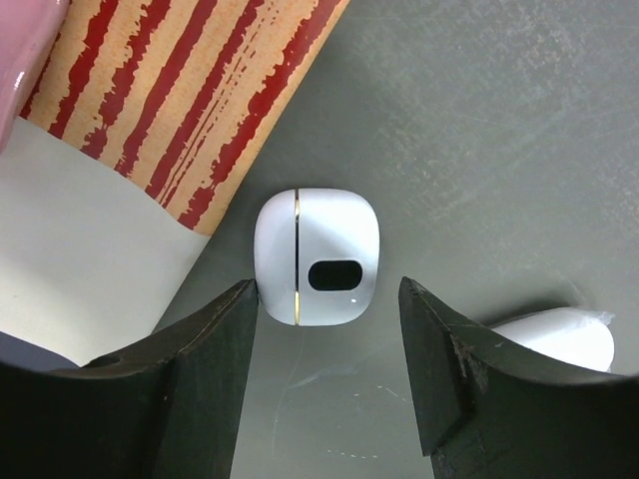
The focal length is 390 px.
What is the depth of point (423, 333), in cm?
11.2
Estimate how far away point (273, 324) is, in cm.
17.2
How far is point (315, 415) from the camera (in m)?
0.198
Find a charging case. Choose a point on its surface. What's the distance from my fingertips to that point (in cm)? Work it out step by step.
Where the fingertips would meet: pixel (327, 290), depth ≈ 14.9 cm
Charging case: pixel (316, 235), depth ≈ 13.0 cm
Forward = object depth - fingertip depth = 13.0 - 14.9 = -1.9 cm
Right of the fingertips ≈ -0.4 cm
Down from the fingertips ≈ -2.1 cm
Total distance = √(forward² + right² + down²) = √((-1.9)² + (-0.4)² + (-2.1)²) = 2.9 cm
